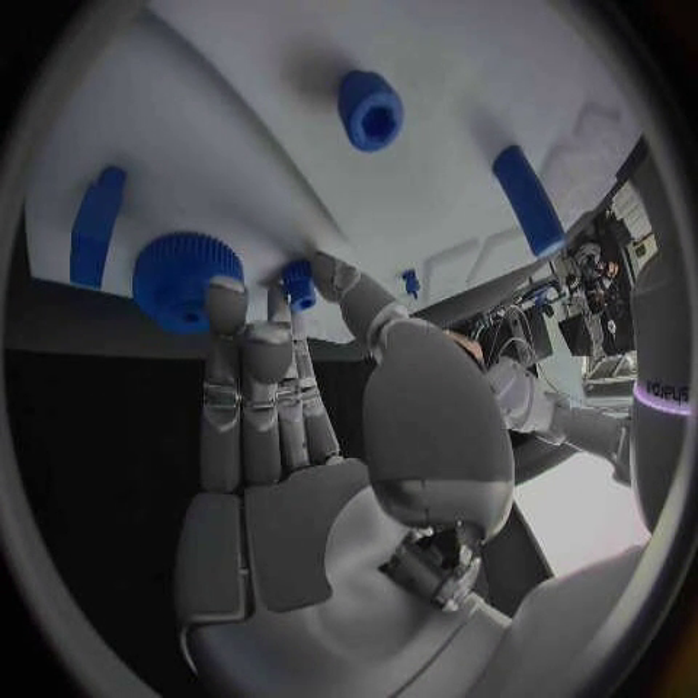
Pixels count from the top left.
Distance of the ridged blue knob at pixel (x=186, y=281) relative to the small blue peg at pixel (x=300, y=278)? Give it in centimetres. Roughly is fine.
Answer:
6
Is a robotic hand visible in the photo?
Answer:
Yes, it is.
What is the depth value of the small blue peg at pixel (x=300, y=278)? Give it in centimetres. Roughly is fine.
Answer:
11
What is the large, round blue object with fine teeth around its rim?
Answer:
A blue gear.
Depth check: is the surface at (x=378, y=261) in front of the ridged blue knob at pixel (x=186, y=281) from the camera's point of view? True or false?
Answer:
False
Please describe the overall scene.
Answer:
A grey robotic hand reaches towards a pale surface on which several blue parts of different shapes are placed. The view is circular and distorted, as through a wide-angle lens. Some equipment and part of another robotic arm or hand can be seen in the background on the right.
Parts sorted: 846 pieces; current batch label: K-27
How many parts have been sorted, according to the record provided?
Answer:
846 pieces.
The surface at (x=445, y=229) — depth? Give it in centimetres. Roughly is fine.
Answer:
12
